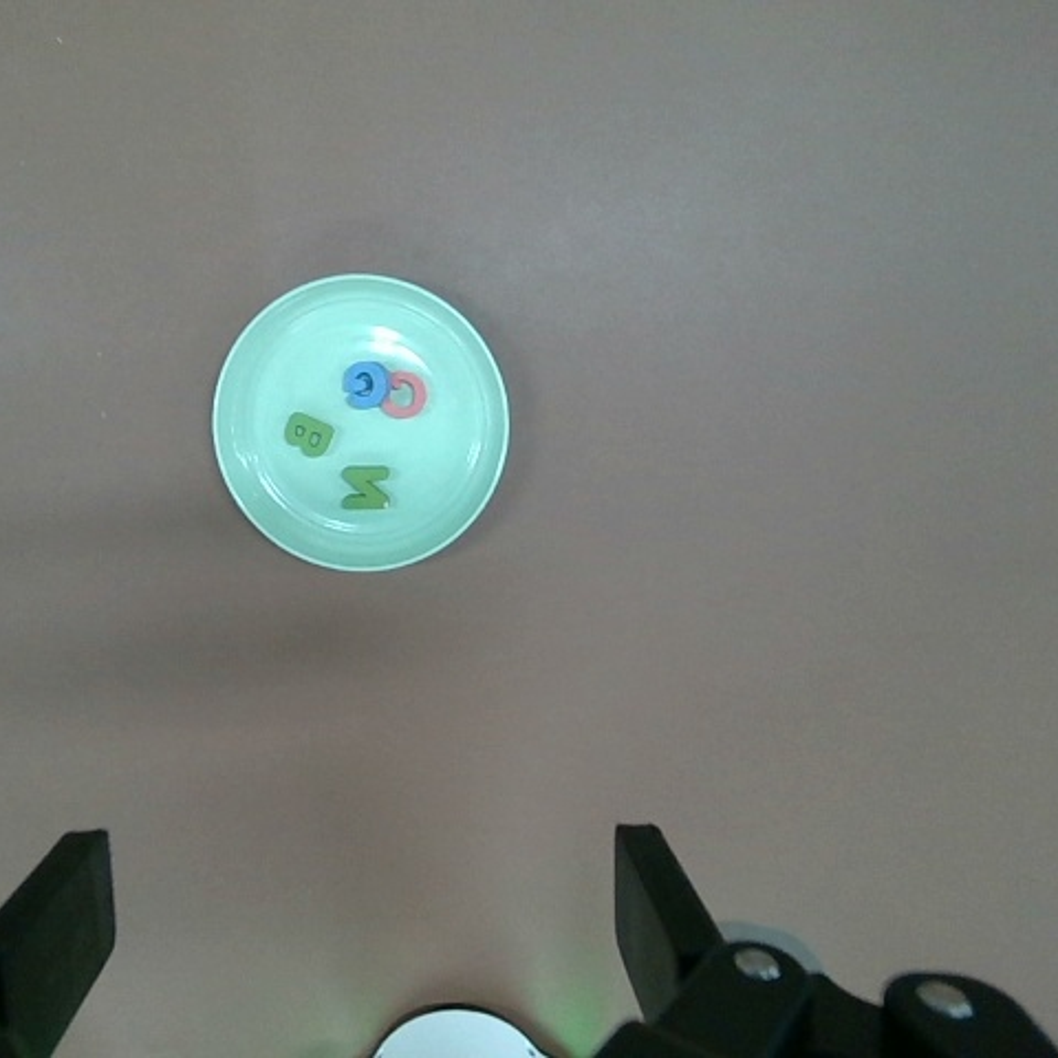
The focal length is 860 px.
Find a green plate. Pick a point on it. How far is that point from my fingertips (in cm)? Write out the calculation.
Where the fingertips would meet: pixel (363, 843), depth: about 16.4 cm
Green plate: pixel (289, 355), depth: about 58.2 cm
Forward = object depth - fingertip depth = 58.2 - 16.4 = 41.8 cm
Right of the fingertips: about -7.7 cm
Down from the fingertips: about -18.0 cm
Total distance = sqrt(forward^2 + right^2 + down^2) = sqrt(41.8^2 + (-7.7)^2 + (-18.0)^2) = 46.2 cm
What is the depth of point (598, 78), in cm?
54.3
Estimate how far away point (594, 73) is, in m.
0.54
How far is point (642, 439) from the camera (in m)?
0.59
